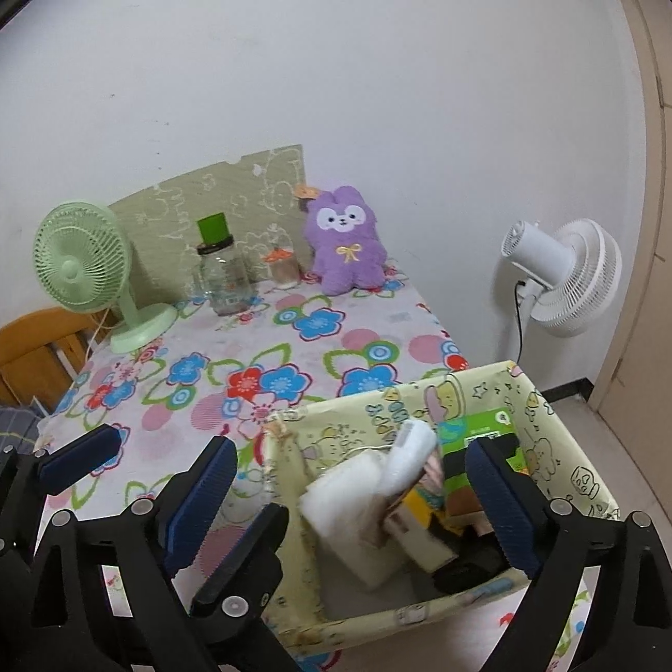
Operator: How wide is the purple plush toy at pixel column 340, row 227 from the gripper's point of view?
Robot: 12.3 cm
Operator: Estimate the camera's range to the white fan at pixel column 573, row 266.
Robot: 54.5 cm
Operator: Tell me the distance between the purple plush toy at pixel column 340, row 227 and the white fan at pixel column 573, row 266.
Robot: 49.9 cm
